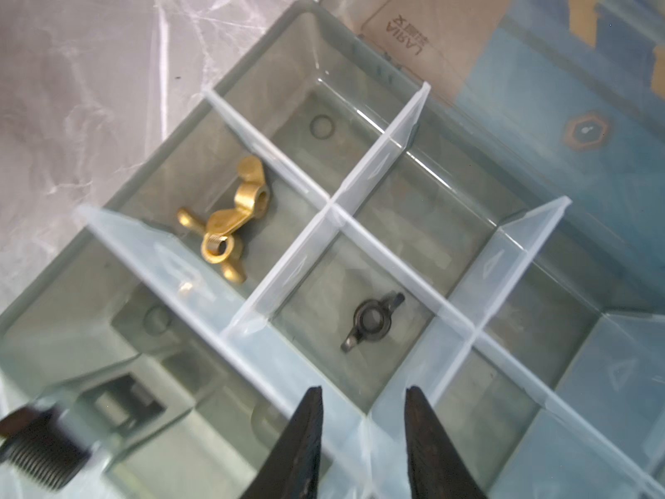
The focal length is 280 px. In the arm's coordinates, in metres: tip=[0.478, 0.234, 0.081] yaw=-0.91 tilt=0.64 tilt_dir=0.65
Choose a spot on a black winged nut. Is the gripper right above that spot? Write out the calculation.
Black winged nut: pixel (371, 318)
Spot straight below the gripper: (359, 359)
Error right in the picture ≈ 0.007 m
Error up in the picture ≈ 0.021 m
Picture right, in the arm's axes = (cos(yaw), sin(yaw)) = (cos(-0.91), sin(-0.91)) = (0.614, -0.790)
Picture up, in the arm's axes = (-sin(yaw), cos(yaw)) = (0.790, 0.614)
Move = error right × picture right + error up × picture up = 0.007 × (0.614, -0.790) + 0.021 × (0.790, 0.614) = (0.021, 0.007) m
Goal = tip + move = (0.478, 0.234) + (0.021, 0.007) = (0.499, 0.241) m
Length of the move = √(0.021² + 0.007²) = 0.022 m
Lined up (within 0.02 m)? 0.022 ≥ 0.02, so no
